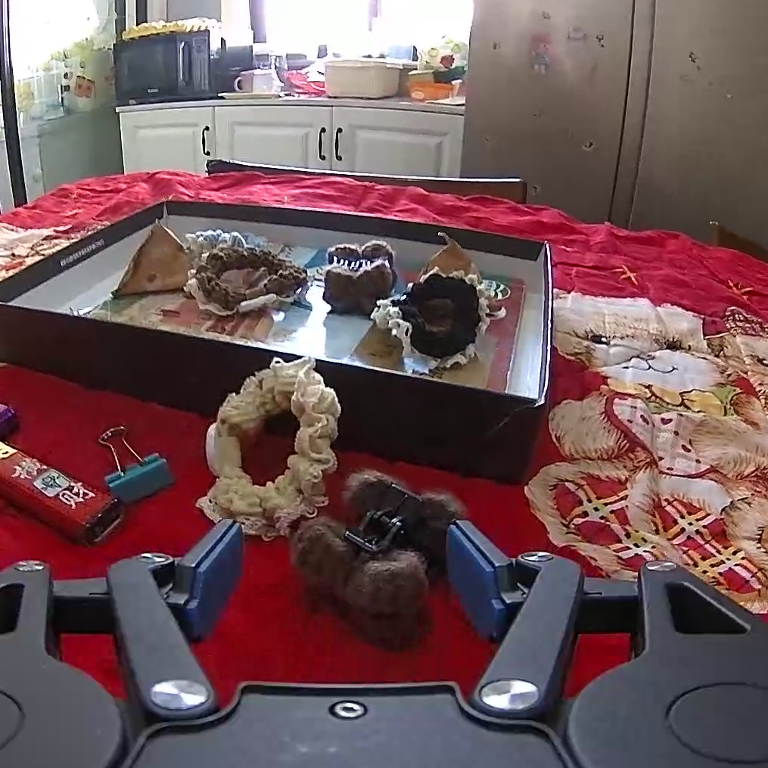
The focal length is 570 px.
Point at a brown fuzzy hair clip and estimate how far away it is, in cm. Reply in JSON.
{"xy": [373, 574], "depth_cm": 15.7}
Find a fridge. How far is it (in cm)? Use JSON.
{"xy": [642, 76], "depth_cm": 105.5}
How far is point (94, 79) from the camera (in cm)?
189.1
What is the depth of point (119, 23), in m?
1.883
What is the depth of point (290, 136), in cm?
178.5
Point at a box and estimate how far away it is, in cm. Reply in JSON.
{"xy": [54, 318], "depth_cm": 26.4}
